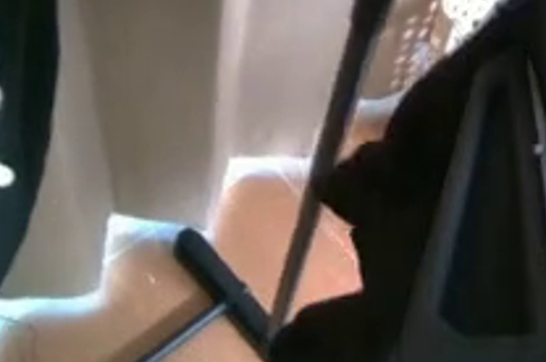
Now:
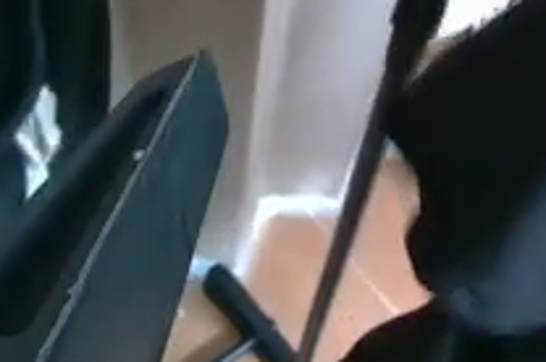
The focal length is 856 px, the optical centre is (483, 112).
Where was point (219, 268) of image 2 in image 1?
[188, 233]
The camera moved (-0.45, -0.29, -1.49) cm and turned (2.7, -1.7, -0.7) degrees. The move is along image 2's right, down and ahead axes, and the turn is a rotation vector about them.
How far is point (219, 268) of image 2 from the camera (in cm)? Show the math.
In image 1: (188, 233)
Lens distortion: small
With the camera's turn undone = (188, 233) rotated by (-2.7, 1.7, 0.7) degrees = (212, 270)
Parallax in x = 212 - 219 = -7 px, too small to triangulate
Depth by eye ≈ 126.7 cm
